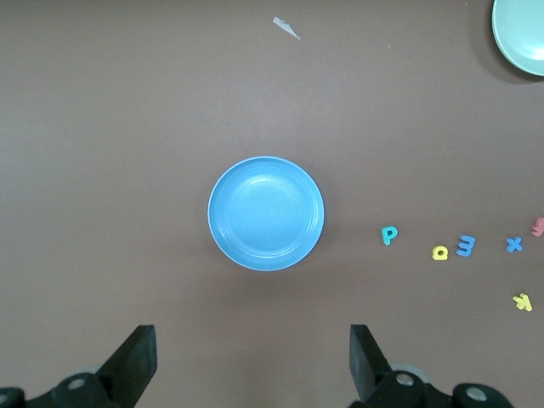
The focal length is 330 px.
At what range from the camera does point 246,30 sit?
54.6 cm

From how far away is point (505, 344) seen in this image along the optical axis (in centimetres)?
61.3

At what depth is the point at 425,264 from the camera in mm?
595

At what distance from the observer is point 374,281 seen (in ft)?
1.97

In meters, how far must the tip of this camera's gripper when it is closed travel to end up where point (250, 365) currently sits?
0.52

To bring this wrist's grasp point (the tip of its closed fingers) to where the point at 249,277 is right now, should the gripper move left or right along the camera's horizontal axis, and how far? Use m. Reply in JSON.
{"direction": "left", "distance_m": 0.036}

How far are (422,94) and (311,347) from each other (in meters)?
0.49

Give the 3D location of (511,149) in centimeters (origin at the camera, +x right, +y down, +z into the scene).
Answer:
(41.1, -10.2, 56.7)

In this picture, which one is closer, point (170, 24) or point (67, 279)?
point (170, 24)

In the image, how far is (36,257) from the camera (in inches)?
23.64

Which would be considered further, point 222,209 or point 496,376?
point 496,376

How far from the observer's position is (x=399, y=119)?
0.56 m

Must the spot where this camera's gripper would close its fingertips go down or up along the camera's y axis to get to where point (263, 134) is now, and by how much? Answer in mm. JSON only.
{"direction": "up", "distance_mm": 188}

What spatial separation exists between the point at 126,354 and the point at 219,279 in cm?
48.8

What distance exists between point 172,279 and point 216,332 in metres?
0.13

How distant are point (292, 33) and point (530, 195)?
501mm

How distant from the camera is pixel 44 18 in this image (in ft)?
1.79

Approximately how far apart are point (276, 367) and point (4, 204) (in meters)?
0.58

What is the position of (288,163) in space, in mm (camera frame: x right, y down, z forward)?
(23, -73, 549)

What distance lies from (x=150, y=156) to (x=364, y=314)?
1.572 feet

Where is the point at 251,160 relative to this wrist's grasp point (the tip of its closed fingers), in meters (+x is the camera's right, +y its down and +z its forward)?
(-0.028, -0.140, 0.379)

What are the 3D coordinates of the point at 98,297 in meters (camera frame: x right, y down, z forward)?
(-0.329, 0.166, 0.609)

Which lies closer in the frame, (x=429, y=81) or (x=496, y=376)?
(x=429, y=81)

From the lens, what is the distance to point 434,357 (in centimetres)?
61.7

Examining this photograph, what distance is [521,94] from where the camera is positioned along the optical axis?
0.56 meters
